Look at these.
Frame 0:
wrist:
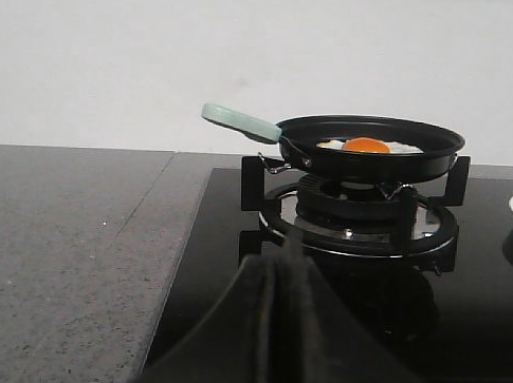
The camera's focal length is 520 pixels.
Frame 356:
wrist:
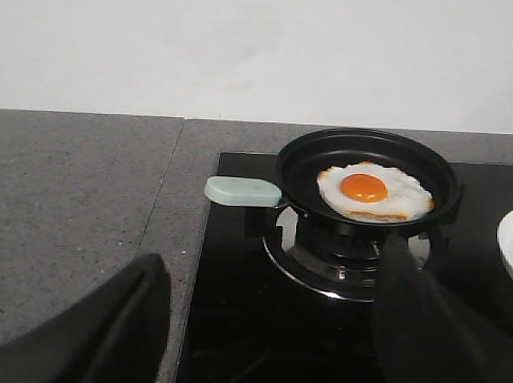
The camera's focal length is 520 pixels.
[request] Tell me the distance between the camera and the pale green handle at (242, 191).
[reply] 39.7 cm
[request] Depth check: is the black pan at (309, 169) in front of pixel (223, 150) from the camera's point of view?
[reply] yes
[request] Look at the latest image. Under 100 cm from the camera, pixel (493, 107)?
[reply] yes
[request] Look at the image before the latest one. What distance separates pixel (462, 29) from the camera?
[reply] 68.3 cm
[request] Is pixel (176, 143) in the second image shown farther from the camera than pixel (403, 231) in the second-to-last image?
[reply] yes
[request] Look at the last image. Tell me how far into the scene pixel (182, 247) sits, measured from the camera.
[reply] 51.6 cm
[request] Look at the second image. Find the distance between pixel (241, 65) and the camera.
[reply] 70.6 cm
